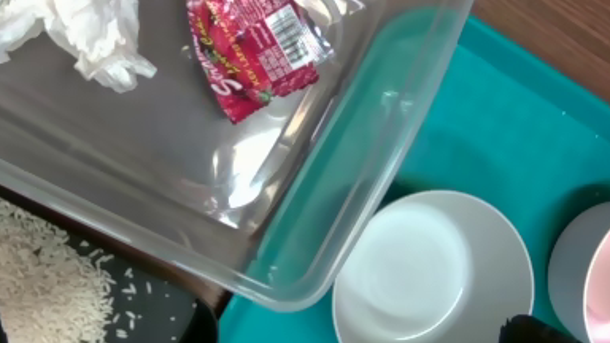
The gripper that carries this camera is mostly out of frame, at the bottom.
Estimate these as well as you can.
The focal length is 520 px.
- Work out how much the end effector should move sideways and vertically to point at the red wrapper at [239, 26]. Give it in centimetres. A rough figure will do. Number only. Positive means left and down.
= (1, -1)
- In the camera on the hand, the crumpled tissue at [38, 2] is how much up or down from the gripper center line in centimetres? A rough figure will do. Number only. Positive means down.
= -3
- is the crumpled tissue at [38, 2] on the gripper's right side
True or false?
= false
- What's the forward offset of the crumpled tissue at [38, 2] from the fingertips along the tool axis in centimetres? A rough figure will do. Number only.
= 18
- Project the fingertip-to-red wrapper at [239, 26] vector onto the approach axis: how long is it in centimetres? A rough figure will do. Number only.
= 21
